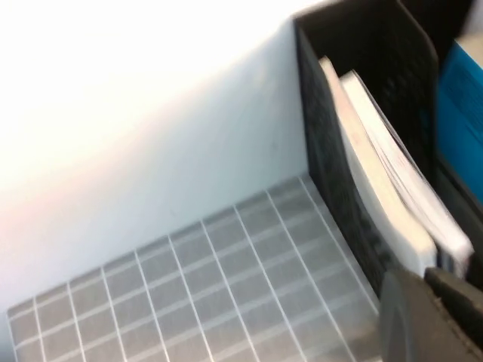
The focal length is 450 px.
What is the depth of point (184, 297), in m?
0.600
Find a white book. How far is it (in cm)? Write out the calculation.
Pixel: (416, 192)
Opposite edges: (342, 82), (466, 265)
Size in pixels = √((466 - 342)² + (265 - 82)²) = 221 px
Real size ≈ 18.4 cm
Depth = focal length · real size / size in pixels = 450 · 18.4 / 221 = 37.5 cm
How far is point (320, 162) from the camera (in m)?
0.562
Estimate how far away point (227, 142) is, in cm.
53.3
